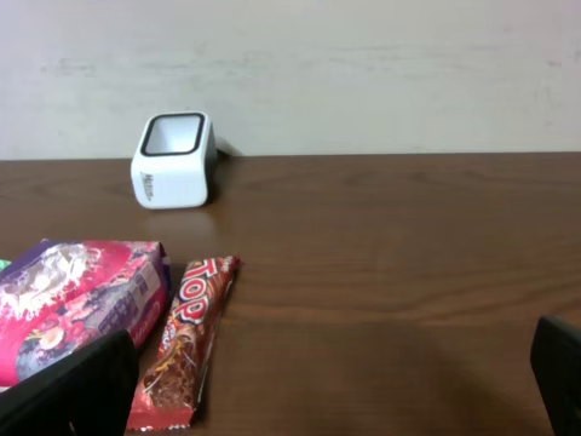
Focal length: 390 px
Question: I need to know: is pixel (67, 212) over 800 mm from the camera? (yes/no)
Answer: no

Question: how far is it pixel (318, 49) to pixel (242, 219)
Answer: 251 mm

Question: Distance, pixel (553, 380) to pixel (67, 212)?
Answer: 549 mm

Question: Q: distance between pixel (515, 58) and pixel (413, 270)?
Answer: 339 mm

